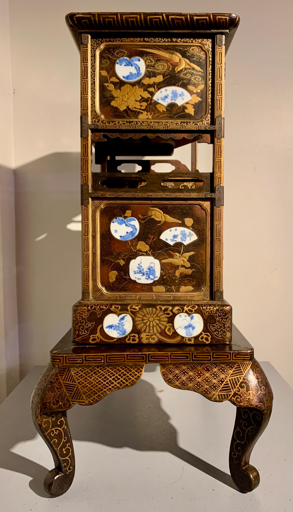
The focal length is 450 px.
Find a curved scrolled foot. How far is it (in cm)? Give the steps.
Position in the image: (248, 425)
Edges: (240, 489), (256, 361)
Apparent span = √((256 - 240)² + (489 - 361)²) = 129 px
Real span ≈ 18.5 cm
Depth = focal length · real span / apparent span = 450 · 18.5 / 129 = 64.5 cm
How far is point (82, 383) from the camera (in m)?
0.631
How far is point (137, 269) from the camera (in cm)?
67.7
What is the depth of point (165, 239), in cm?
67.5
